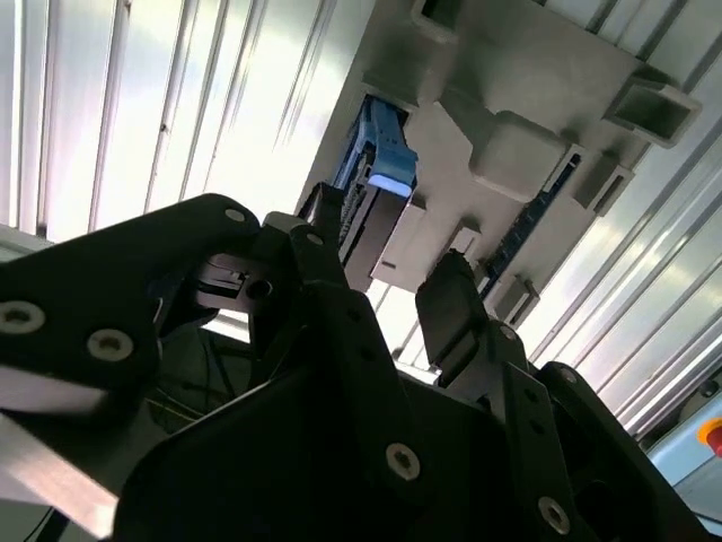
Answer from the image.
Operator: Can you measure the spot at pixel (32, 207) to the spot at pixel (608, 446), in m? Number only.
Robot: 0.417
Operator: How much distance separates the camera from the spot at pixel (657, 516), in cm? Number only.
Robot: 8.1
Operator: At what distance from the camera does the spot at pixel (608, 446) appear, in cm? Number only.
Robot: 9.6
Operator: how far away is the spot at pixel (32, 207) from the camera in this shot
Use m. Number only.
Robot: 0.354
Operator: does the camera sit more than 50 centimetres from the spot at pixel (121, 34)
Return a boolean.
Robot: false
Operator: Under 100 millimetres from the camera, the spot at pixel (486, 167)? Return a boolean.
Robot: false
